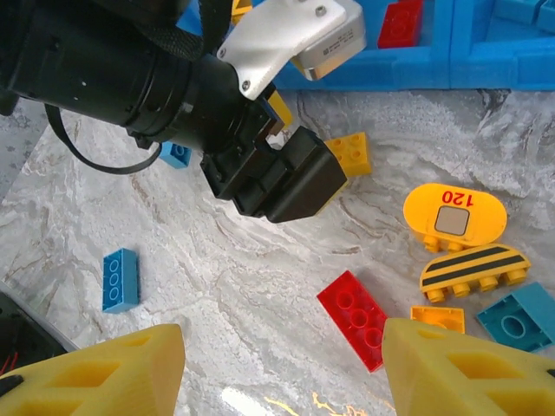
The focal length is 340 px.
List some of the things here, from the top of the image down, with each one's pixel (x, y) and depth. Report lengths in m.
- red toy brick: [401, 27]; 0.310 m
- blue plastic bin: [488, 51]; 0.230 m
- blue plastic bin: [426, 65]; 0.255 m
- yellow toy brick: [276, 100]; 0.278 m
- yellow rounded toy block: [449, 218]; 0.224 m
- yellow rounded toy block: [482, 267]; 0.206 m
- blue toy brick: [120, 276]; 0.366 m
- red toy brick: [358, 317]; 0.239 m
- yellow toy brick: [448, 318]; 0.212 m
- blue toy brick: [523, 320]; 0.194 m

